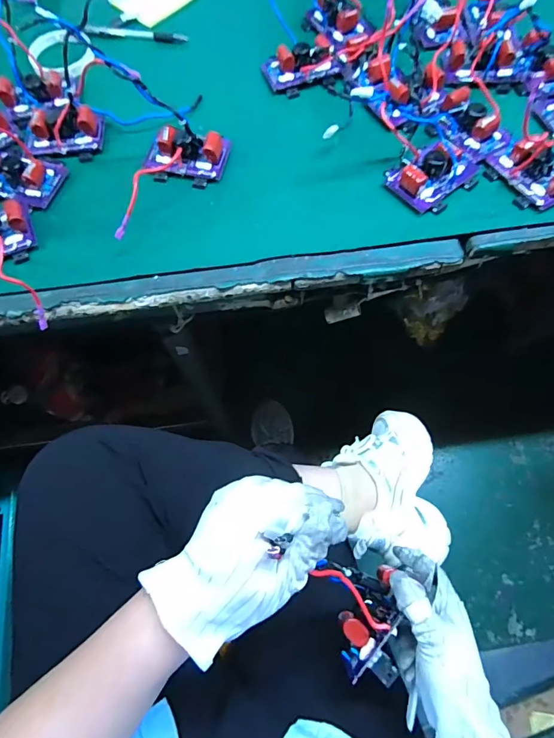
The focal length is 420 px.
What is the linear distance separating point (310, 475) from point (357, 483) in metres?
0.067

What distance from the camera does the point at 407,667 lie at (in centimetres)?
35.2

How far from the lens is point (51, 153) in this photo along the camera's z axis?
53.0 centimetres

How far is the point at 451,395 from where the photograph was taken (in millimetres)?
1208

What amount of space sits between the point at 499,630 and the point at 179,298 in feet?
3.358

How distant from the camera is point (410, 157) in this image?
0.494 meters

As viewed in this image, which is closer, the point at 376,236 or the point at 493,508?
the point at 376,236

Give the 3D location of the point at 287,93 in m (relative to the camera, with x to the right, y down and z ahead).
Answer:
(0.014, -0.373, 0.569)

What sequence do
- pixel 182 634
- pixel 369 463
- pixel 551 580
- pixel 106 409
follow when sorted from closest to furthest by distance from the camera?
pixel 182 634, pixel 369 463, pixel 106 409, pixel 551 580

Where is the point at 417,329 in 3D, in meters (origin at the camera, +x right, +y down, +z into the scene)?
(0.406, -0.115, 1.216)

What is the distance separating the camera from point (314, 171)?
0.522 meters

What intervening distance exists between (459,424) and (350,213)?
0.882 metres

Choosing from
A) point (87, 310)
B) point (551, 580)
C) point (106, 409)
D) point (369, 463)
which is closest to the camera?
point (87, 310)

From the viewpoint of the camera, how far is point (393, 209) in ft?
1.609

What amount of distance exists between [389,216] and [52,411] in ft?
2.325

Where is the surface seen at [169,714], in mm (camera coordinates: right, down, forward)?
(-97, 311, 379)

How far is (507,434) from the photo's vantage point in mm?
1131

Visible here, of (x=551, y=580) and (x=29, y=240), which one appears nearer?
(x=29, y=240)

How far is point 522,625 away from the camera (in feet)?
3.108

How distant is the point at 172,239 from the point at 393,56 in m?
0.372

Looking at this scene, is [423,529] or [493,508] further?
[493,508]

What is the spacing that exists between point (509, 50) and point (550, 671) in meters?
1.166

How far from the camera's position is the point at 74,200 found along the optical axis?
0.508 metres
